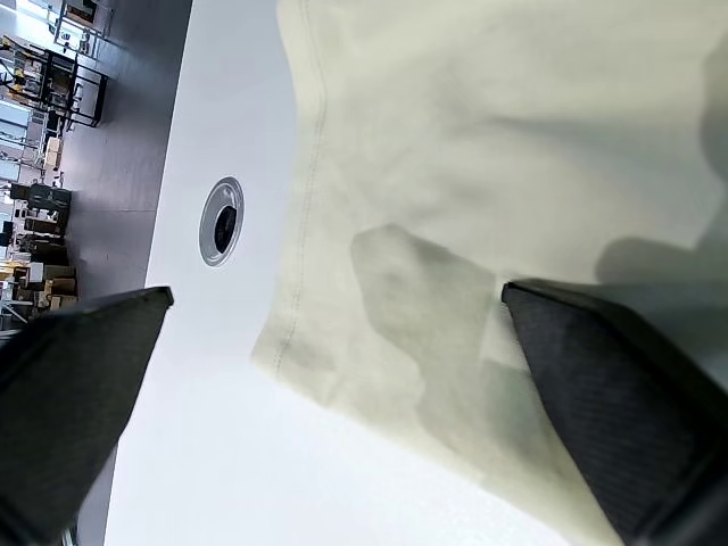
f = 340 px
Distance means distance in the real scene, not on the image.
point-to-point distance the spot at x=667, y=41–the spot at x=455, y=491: 0.12 metres
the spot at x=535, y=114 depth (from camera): 0.10 metres
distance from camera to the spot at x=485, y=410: 0.10 metres
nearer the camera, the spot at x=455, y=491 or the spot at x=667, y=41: The spot at x=667, y=41
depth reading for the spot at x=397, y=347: 0.12 metres
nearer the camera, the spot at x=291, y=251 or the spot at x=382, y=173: The spot at x=382, y=173
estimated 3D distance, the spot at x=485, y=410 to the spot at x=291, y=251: 0.12 metres
